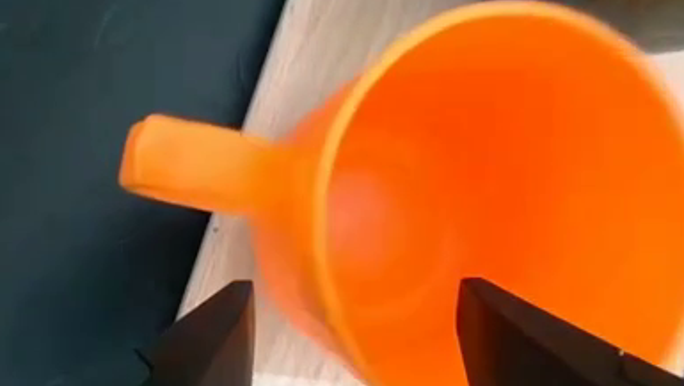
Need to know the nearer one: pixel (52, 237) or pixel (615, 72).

Going with pixel (615, 72).

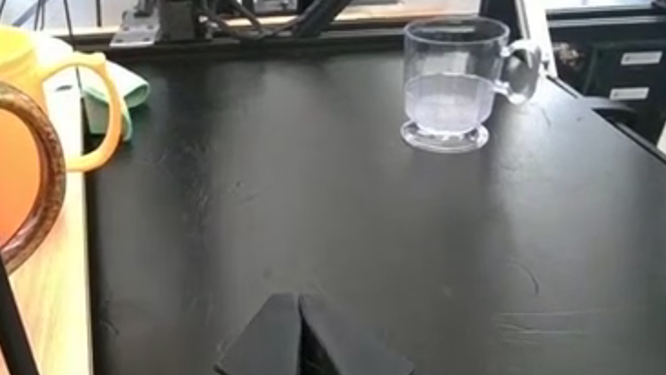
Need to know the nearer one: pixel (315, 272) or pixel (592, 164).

Going with pixel (315, 272).

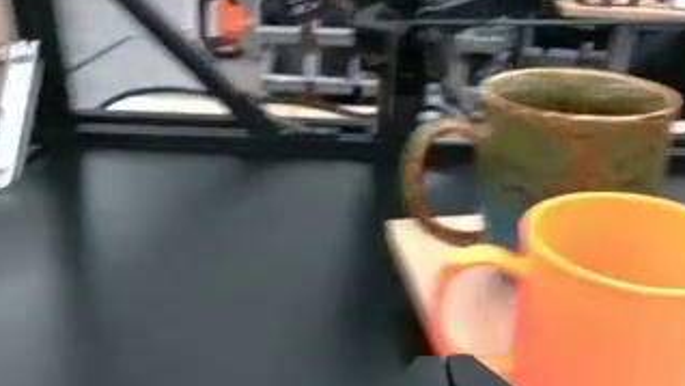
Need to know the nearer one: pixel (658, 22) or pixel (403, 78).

Going with pixel (403, 78).

